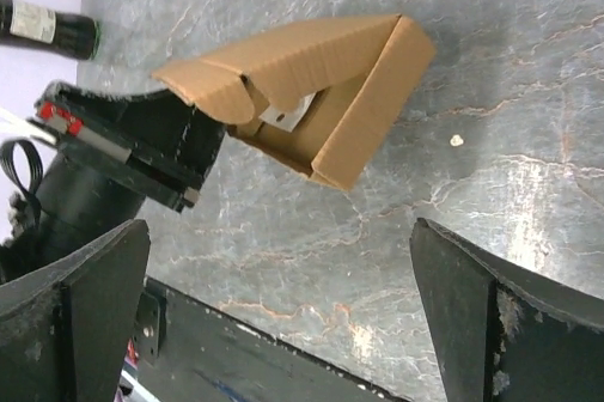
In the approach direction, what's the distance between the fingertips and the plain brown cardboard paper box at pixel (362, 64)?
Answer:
4 in
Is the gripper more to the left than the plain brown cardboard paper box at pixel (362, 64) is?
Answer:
yes
